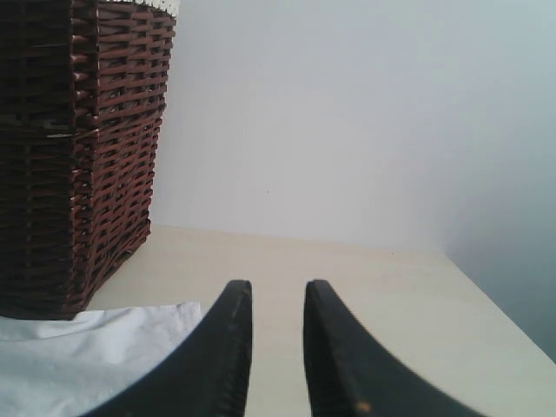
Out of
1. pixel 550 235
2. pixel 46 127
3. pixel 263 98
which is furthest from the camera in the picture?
pixel 550 235

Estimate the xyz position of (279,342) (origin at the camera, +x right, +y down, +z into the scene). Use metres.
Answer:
(0.003, 0.161, 0.459)

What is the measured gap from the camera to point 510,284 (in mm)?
753

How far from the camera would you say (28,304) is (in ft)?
1.404

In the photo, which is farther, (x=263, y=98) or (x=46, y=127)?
(x=263, y=98)

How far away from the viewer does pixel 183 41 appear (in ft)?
1.923

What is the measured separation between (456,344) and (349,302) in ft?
0.425

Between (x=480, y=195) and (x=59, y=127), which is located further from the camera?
(x=480, y=195)

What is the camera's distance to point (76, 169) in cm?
38.1

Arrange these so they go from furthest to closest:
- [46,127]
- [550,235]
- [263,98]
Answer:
[550,235], [263,98], [46,127]

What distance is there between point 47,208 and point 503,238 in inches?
26.49

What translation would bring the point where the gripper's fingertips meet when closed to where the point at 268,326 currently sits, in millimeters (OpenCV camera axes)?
(-9, 119, 361)

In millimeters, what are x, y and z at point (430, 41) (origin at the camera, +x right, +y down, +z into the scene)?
(212, -208, 597)

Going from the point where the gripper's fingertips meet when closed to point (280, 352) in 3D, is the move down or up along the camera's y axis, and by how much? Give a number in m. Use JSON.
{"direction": "down", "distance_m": 0.134}

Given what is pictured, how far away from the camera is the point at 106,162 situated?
0.419 metres

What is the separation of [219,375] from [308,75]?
1.882ft

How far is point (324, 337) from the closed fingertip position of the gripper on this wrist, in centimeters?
3.5

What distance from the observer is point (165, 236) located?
64.1 cm

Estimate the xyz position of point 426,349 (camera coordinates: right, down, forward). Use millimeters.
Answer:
(168, 177, 482)

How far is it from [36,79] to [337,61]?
0.389 m

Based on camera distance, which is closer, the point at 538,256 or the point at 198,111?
the point at 198,111

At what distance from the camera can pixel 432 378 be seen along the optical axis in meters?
0.440

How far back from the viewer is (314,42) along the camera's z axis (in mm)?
592

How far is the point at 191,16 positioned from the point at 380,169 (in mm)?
352

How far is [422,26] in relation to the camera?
589 mm

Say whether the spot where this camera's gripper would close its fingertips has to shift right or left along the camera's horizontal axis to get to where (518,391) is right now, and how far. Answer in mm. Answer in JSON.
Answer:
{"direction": "right", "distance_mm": 246}

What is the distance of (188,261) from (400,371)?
53.1 centimetres
